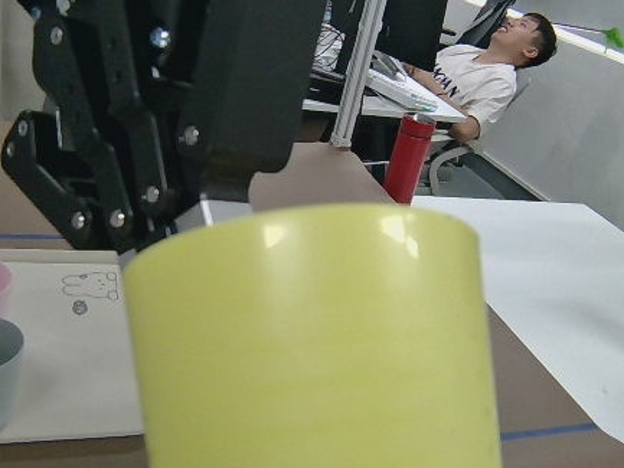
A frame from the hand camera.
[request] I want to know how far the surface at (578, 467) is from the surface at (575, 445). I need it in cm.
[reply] Around 3.3 cm.
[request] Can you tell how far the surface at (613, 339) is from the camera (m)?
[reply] Looks like 1.144 m.
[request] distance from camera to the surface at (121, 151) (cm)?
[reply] Its depth is about 18.8 cm.
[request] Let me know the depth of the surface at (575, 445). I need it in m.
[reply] About 0.726 m from the camera.
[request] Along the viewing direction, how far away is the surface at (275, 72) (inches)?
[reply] I'd estimate 6.6 in.
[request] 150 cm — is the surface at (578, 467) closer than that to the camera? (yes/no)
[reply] Yes.
